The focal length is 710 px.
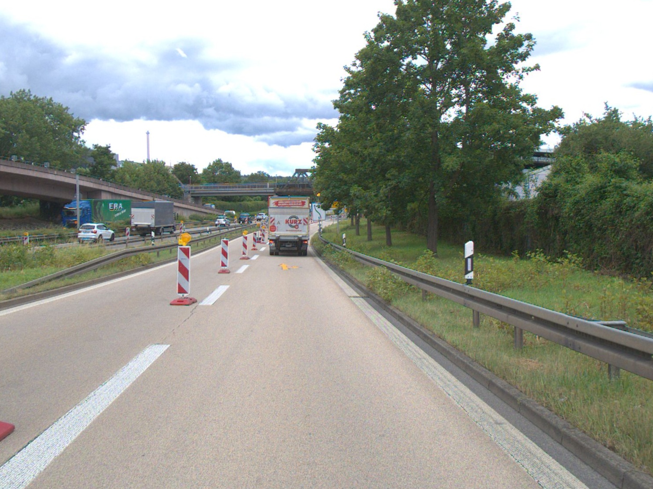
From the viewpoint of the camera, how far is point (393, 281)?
15766mm

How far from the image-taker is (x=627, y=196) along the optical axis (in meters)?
20.0

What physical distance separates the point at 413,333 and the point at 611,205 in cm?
1082

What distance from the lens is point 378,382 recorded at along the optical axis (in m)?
7.83

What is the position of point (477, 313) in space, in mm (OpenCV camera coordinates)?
(2247, 980, 10757)

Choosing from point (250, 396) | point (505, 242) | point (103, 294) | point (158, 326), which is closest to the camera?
point (250, 396)

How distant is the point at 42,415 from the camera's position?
6068 mm

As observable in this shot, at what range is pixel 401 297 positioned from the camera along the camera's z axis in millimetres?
15704

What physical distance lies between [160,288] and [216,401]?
14.1m

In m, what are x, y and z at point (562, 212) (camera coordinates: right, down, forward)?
(8.19, -1.05, 25.08)

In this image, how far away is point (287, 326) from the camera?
12.6 m

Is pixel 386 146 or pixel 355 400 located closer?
pixel 355 400

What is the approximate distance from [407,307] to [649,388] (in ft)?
25.4

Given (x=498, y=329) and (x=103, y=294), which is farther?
(x=103, y=294)

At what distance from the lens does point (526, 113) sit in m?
28.3

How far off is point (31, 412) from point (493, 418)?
4.06m

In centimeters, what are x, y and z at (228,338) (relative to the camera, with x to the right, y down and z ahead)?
(-151, 138, 1091)

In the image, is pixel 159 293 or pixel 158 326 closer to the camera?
pixel 158 326

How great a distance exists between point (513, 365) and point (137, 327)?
6.81 meters

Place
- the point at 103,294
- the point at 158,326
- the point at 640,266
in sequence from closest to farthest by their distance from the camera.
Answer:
the point at 158,326
the point at 103,294
the point at 640,266

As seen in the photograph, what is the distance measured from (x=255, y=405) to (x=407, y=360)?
10.3 ft

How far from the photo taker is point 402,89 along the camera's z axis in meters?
33.0

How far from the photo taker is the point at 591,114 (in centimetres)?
4402
